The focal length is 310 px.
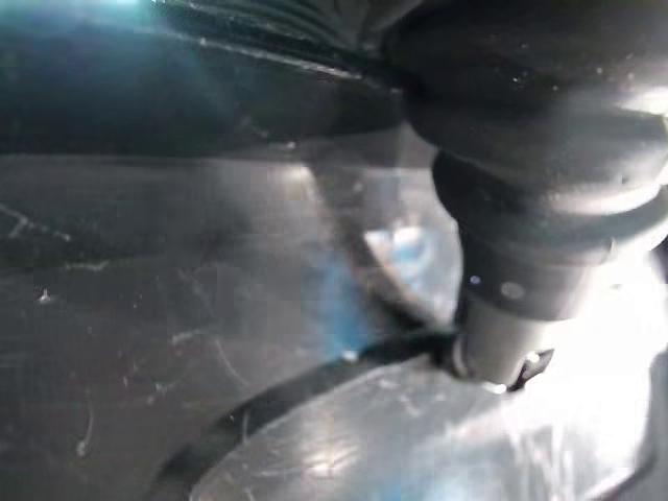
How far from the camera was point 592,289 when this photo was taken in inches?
3.51

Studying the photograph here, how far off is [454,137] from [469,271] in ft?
0.150

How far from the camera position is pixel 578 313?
97 mm

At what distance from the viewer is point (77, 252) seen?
13.1cm

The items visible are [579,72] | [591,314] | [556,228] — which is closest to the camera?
[579,72]

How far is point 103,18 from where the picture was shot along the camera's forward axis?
0.088 meters

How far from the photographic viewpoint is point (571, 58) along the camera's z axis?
56 mm

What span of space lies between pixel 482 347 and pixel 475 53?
0.099m

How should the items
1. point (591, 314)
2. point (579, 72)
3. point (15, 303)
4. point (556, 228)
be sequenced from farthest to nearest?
point (15, 303) > point (591, 314) > point (556, 228) > point (579, 72)

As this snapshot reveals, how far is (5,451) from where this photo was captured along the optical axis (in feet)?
0.376

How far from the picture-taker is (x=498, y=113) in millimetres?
68

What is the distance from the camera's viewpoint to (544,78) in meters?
0.060

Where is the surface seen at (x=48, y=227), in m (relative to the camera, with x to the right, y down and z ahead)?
(-0.109, -0.012, 0.118)

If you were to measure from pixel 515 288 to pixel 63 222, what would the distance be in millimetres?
167

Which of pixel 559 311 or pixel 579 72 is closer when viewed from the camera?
pixel 579 72

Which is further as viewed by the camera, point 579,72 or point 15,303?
point 15,303

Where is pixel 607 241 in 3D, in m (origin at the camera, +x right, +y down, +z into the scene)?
(0.065, -0.004, 0.078)

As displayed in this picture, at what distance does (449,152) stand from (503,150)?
0.052 feet

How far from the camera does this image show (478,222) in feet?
0.297

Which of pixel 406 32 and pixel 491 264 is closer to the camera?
pixel 406 32

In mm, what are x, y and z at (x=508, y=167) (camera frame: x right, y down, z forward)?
(37, -21, 72)

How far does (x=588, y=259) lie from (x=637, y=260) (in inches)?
0.75

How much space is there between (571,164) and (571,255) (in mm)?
26
